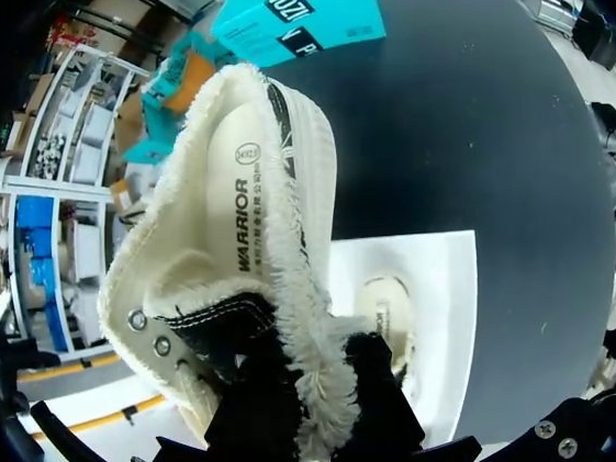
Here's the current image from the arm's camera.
In this photo, of the spot at (372, 233) and the white shoebox at (438, 281), the one closer to the camera is the white shoebox at (438, 281).
Out of the spot at (178, 122) and the spot at (490, 144), the one further from the camera is the spot at (178, 122).
The spot at (148, 135) sits 1032 mm from the camera.
